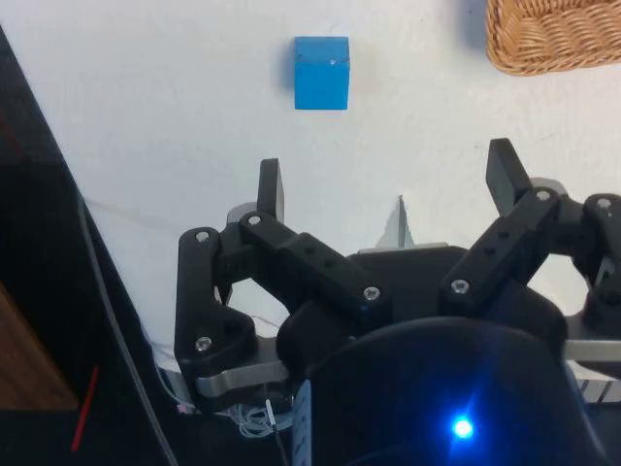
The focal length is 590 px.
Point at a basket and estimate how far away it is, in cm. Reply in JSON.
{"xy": [553, 35], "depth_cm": 51.7}
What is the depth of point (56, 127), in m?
0.64
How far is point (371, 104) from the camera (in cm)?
61.0
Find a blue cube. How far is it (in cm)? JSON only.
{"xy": [322, 72], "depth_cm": 52.8}
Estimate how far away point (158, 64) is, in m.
0.58
